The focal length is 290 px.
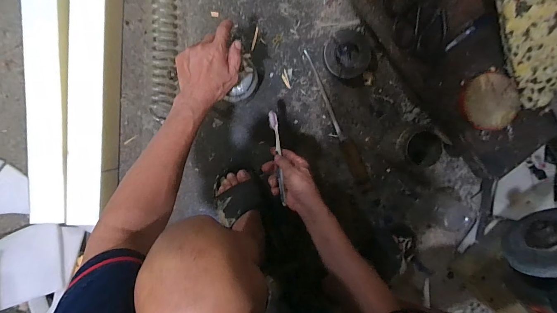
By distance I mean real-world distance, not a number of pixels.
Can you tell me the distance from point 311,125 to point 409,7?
31.6 cm

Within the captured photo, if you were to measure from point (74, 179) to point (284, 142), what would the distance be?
0.47 meters

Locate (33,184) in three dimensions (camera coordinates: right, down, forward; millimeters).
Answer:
(-515, 59, 619)

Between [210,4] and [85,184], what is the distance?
19.38 inches

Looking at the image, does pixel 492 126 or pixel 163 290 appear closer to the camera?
pixel 163 290

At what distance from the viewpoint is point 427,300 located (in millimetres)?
776

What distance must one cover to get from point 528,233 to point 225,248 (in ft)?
2.12

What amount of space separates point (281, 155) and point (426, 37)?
33.7 cm

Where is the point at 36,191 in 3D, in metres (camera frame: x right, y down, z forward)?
(-0.508, 0.074, 0.619)

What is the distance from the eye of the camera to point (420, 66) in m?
0.54

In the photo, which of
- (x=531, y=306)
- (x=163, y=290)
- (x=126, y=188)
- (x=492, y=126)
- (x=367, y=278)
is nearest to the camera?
(x=163, y=290)

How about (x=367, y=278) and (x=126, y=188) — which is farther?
(x=367, y=278)

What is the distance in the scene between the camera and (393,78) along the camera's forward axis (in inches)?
28.79

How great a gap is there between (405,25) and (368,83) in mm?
204

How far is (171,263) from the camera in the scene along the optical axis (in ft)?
0.78

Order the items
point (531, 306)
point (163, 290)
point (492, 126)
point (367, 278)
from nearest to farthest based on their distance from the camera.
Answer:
1. point (163, 290)
2. point (367, 278)
3. point (492, 126)
4. point (531, 306)

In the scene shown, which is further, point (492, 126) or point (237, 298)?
point (492, 126)

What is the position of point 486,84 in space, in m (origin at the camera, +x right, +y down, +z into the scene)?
(0.376, -0.131, 0.531)

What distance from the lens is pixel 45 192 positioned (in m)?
0.62

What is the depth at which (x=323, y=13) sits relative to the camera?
0.71 meters

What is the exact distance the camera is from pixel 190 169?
713 millimetres

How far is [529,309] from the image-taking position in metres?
0.72

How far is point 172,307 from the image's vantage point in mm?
222
